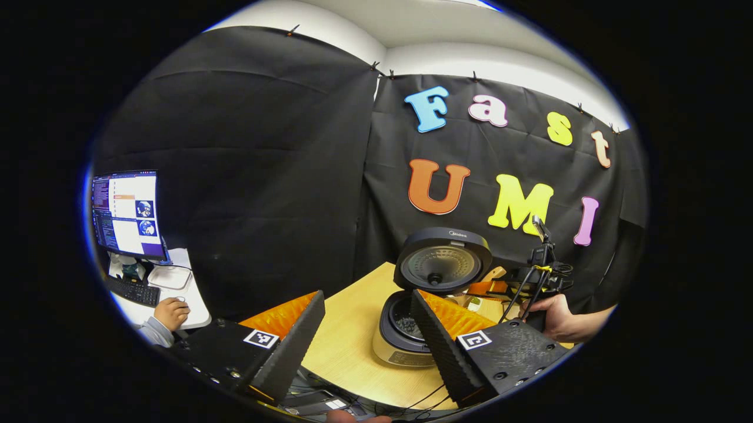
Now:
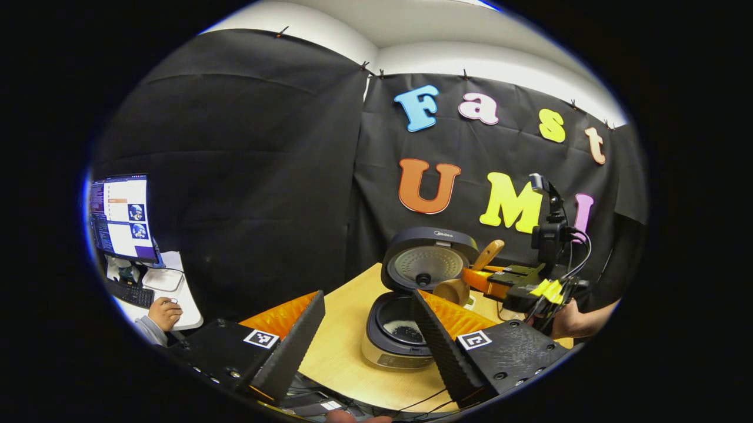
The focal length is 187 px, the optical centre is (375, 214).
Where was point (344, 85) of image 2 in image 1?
[355, 85]
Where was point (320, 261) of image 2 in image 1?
[328, 259]
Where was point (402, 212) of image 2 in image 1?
[411, 213]
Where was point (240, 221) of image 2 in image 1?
[250, 219]
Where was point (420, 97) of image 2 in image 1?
[430, 98]
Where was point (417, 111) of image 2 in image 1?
[427, 112]
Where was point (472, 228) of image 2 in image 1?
[480, 229]
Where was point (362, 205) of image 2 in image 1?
[371, 205]
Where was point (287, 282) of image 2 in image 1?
[295, 280]
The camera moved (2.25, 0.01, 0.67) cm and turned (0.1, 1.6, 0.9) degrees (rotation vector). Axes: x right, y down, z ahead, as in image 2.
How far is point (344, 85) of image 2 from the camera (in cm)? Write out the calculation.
In image 1: (355, 85)
Lens distortion: too large to triangulate
Estimated depth ≈ 82.6 cm
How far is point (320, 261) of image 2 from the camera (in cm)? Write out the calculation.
In image 1: (328, 259)
Lens distortion: too large to triangulate
Estimated depth ≈ 98.5 cm
